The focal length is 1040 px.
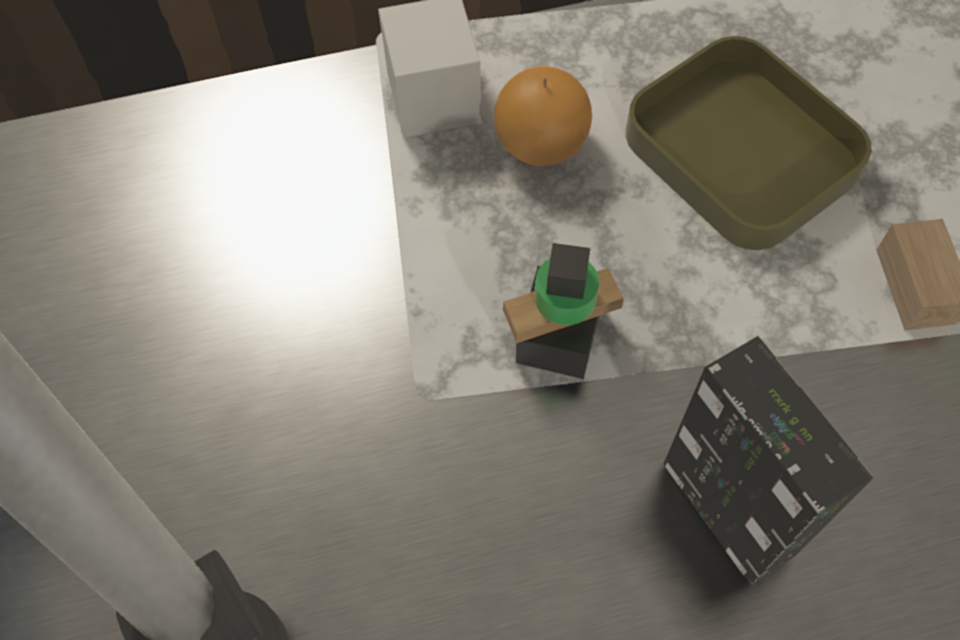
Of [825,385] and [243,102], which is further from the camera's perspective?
[243,102]

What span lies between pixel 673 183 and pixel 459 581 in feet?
1.192

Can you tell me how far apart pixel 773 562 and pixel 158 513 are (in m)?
0.419

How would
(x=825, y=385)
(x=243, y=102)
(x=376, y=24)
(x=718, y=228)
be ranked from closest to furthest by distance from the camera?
(x=825, y=385), (x=718, y=228), (x=243, y=102), (x=376, y=24)

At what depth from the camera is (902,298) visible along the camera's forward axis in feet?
2.576

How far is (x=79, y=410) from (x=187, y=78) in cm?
65.6

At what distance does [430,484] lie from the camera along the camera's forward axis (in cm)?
73.7

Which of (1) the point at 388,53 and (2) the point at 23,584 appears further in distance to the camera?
(1) the point at 388,53

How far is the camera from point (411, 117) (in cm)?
85.6

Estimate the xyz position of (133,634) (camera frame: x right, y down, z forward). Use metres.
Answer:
(-0.185, 0.168, 0.553)

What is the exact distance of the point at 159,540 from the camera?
49.2 centimetres

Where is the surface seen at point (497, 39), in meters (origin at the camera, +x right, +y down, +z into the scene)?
(0.016, -0.251, 0.927)

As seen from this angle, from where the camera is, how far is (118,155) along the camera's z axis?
874 mm

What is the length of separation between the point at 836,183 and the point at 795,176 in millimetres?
43

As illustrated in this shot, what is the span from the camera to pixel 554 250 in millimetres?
701

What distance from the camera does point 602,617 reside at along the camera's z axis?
693mm

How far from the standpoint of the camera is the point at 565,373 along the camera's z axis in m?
0.771
